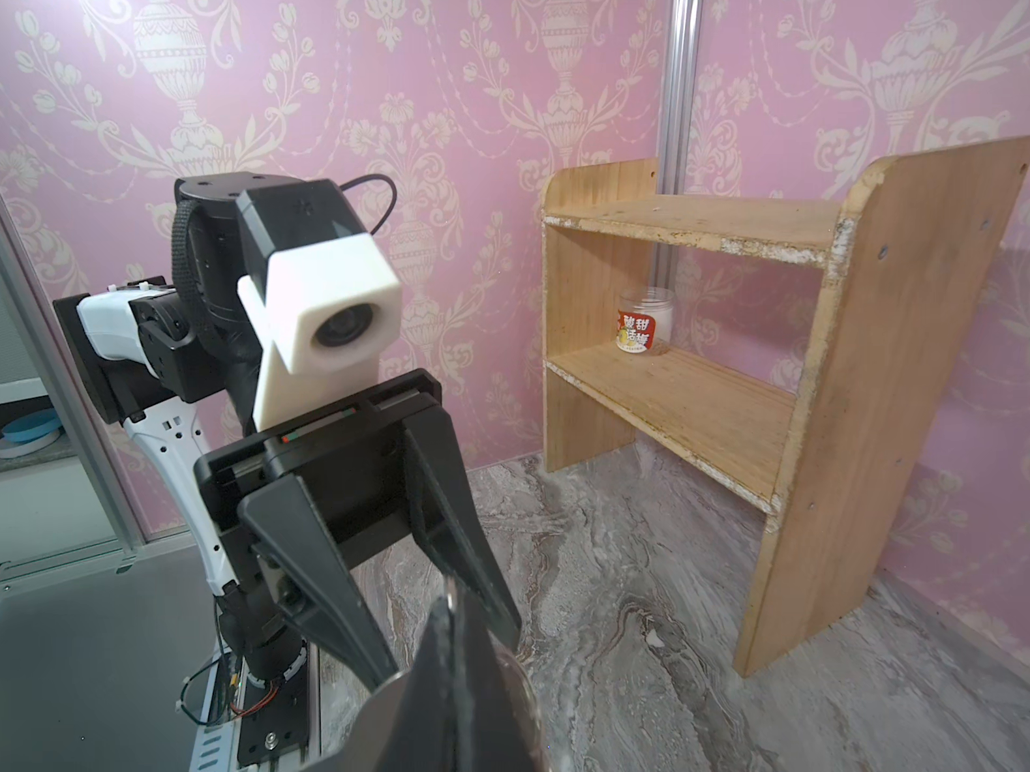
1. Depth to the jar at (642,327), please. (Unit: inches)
26.9 inches
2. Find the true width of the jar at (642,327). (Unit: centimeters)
8.1 centimeters
